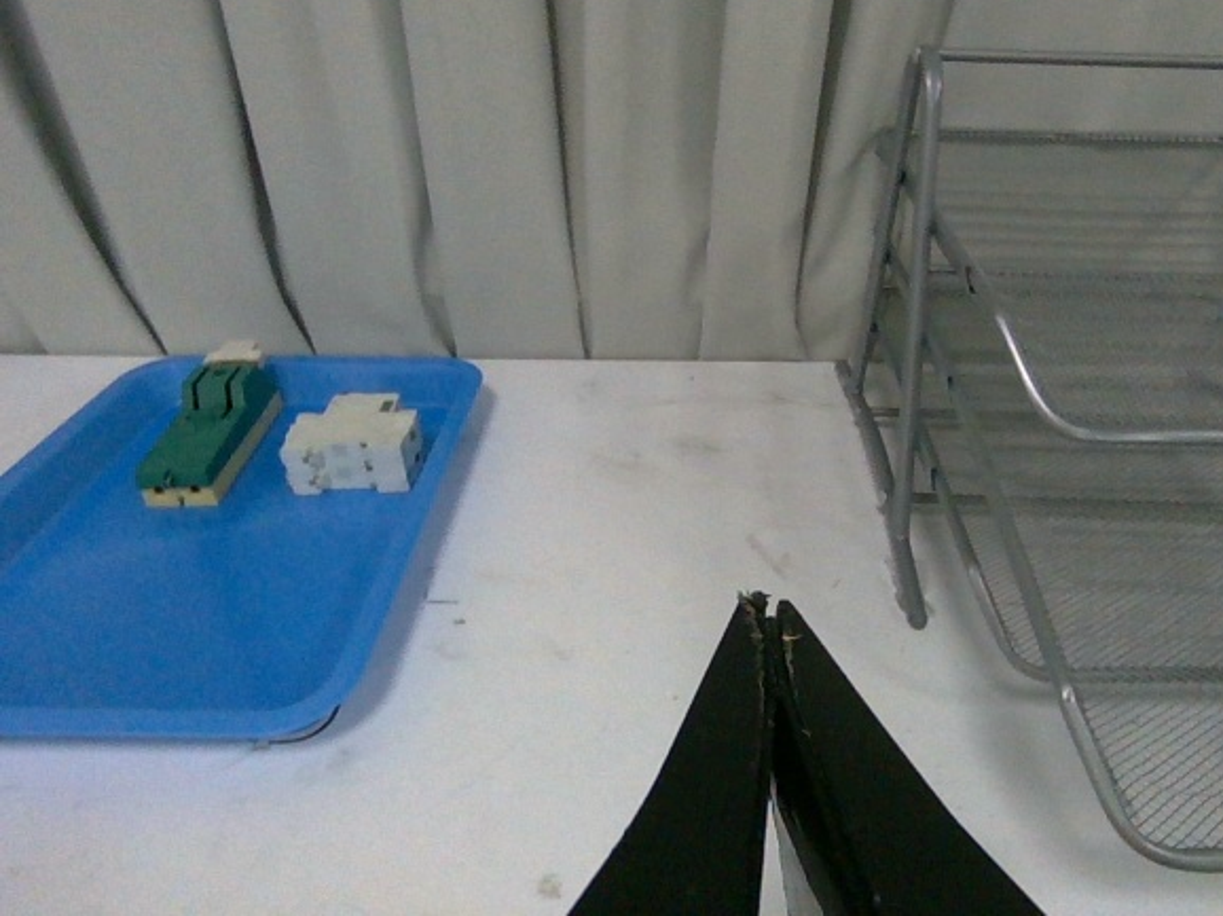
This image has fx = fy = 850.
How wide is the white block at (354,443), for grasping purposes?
roughly 8.4 centimetres
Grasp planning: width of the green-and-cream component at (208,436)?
roughly 5.7 centimetres
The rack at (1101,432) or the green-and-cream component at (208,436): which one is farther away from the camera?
the green-and-cream component
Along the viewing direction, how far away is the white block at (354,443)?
roughly 53.0 centimetres
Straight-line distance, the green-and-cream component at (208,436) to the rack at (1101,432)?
roughly 52.3 centimetres
